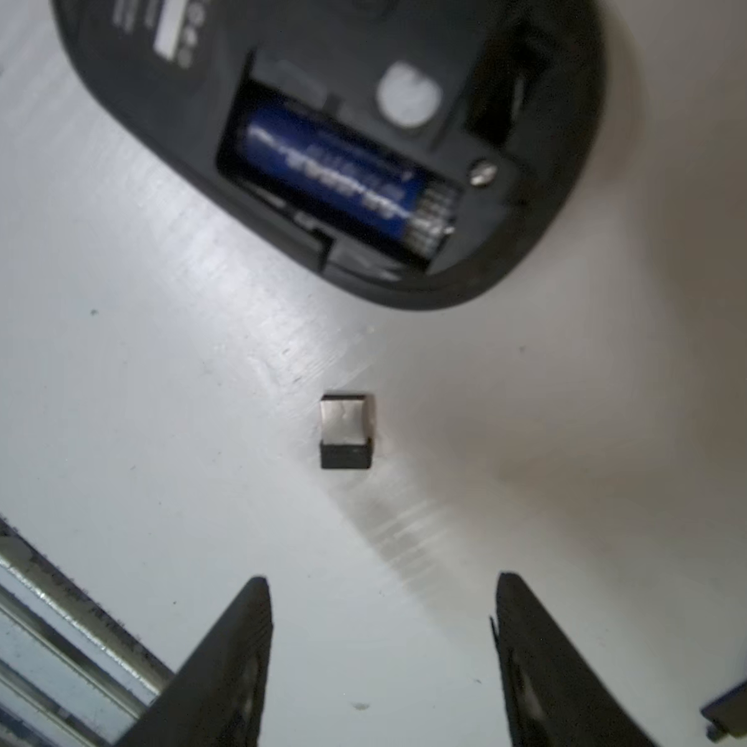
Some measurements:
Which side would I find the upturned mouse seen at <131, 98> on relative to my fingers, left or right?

left

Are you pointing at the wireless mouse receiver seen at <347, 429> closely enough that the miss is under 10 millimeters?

No

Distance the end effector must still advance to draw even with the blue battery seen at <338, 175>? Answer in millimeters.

23

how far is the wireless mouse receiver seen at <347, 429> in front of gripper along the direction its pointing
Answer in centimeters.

3.2

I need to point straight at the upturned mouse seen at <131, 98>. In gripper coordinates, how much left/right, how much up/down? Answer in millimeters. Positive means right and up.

[-44, 95]

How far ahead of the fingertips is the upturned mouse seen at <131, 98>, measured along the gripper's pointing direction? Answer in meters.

0.026

